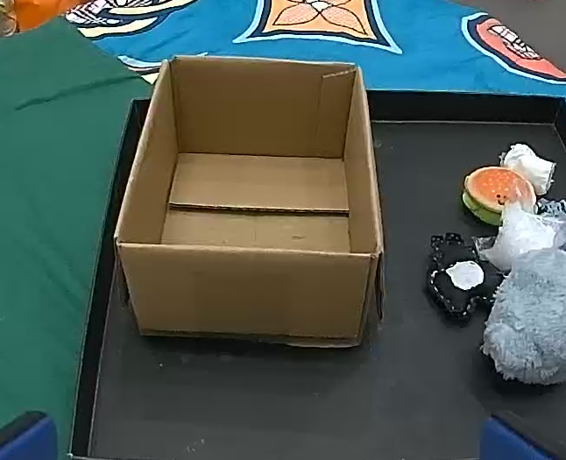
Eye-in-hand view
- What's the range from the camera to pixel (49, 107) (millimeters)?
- 642 mm
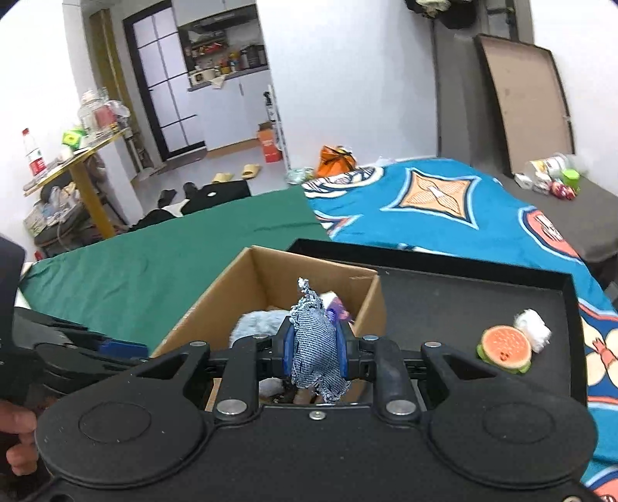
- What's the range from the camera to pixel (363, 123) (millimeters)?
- 1505 mm
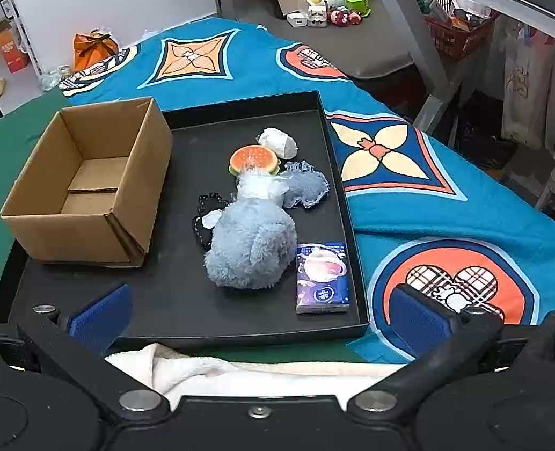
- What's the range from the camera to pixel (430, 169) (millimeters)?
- 493 mm
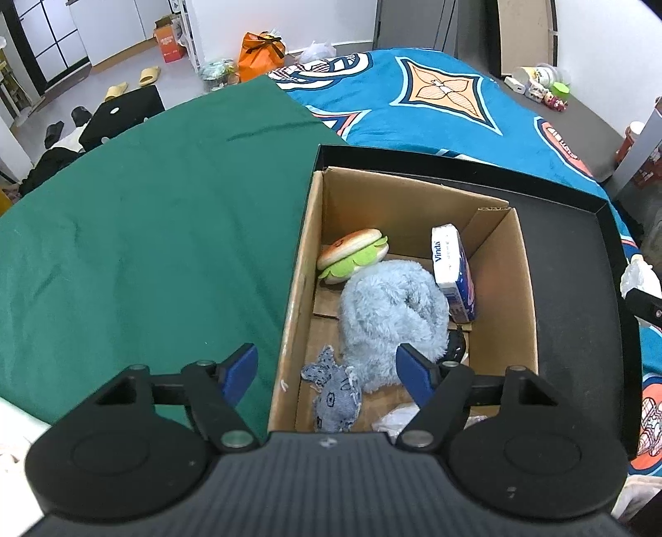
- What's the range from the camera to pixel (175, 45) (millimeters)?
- 1321 mm
